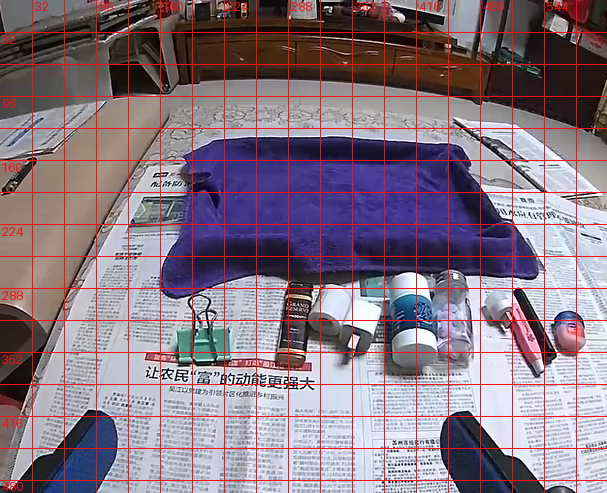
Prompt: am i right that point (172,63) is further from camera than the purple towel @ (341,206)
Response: Yes.

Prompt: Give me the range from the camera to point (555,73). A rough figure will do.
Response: 2064 mm.

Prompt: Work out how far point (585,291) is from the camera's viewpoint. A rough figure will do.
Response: 377 mm.

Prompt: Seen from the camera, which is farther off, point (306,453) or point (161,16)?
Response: Point (161,16).

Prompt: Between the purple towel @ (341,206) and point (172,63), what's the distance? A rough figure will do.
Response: 1979 mm.

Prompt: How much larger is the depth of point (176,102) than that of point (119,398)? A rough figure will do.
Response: 1612 mm.

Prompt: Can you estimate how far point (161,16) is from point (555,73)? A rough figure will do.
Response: 2529 mm.

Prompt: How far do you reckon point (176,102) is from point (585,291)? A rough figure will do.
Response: 1967 mm.

